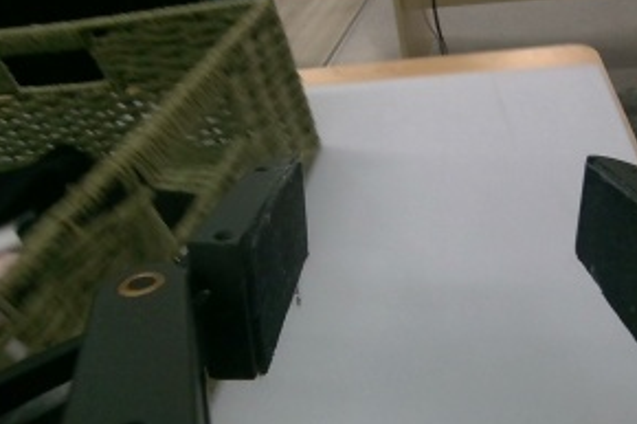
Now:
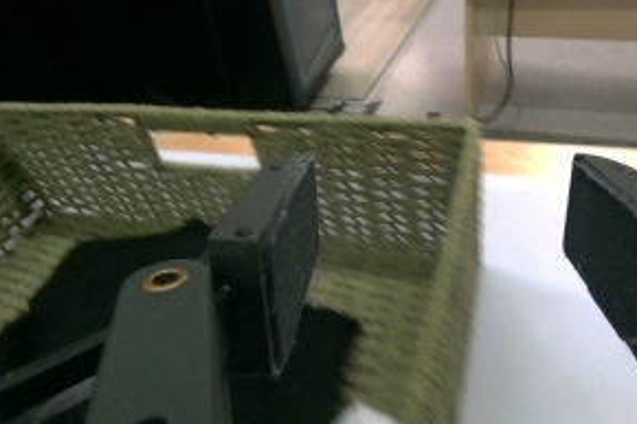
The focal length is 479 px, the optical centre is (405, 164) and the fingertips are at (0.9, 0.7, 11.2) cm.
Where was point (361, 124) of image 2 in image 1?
[176, 15]
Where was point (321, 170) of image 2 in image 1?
[159, 72]
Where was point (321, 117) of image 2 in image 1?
[142, 15]
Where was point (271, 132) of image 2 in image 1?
[104, 39]
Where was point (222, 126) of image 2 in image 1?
[60, 39]
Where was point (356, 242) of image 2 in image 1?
[214, 144]
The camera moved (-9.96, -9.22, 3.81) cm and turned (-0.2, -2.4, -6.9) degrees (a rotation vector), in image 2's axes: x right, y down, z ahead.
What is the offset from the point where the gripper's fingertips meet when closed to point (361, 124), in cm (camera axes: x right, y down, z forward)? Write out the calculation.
Match in image 1: (176, 15)
Lens distortion: small
Without the rotation = (176, 15) rotated by (0.2, 2.4, 6.9) degrees = (219, -9)
Parallax in x = 219 - 361 = -142 px
Pixels from centre = 219 - 405 = -186 px
Depth = (focal length * move right - pixels from centre * move ahead) / parallax = (479 * (-9.96) - (-186) * 3.81) / (-142) = (-4770.84 - (-708.66)) / (-142) = -4062.18 / (-142) = 28.6 cm
Right of the camera = (x - centre x) * depth / focal length = (361 - 405) * 28.6 / 479 = -2.6 cm
Down from the camera = (y - centre y) * depth / focal length = (124 - 164) * 28.6 / 479 = -2.4 cm
From the fingertips = (right, down, depth) - fingertips = (-2.6, -2.4, 28.6) - (0.9, 0.7, 11.2) = (-3.5, -3.1, 17.4) cm
Between the fingers? no
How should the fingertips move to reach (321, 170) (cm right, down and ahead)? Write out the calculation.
Match in image 1: (159, 72)
Lens distortion: small
Without the rotation = (159, 72) rotated by (0.2, 2.4, 6.9) degrees = (196, 45)
Parallax in x = 196 - 321 = -125 px
Pixels from centre = 196 - 405 = -209 px
Depth = (focal length * move right - pixels from centre * move ahead) / parallax = (479 * (-9.96) - (-209) * 3.81) / (-125) = (-4770.84 - (-796.29)) / (-125) = -3974.55 / (-125) = 31.8 cm
Right of the camera = (x - centre x) * depth / focal length = (321 - 405) * 31.8 / 479 = -5.6 cm
Down from the camera = (y - centre y) * depth / focal length = (170 - 164) * 31.8 / 479 = 0.4 cm
From the fingertips = (right, down, depth) - fingertips = (-5.6, 0.4, 31.8) - (0.9, 0.7, 11.2) = (-6.5, -0.3, 20.6) cm
Between the fingers? no
